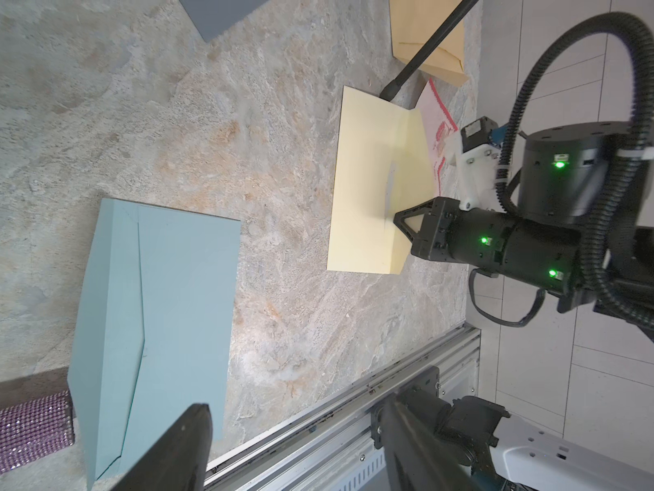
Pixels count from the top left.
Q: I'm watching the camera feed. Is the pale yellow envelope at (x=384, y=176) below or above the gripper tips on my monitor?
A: above
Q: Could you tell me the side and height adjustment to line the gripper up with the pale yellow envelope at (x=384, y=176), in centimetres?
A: 12.9 cm right, 0.5 cm up
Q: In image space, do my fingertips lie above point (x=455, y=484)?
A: yes
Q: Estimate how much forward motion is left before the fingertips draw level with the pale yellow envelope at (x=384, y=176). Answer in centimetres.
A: 35.3 cm
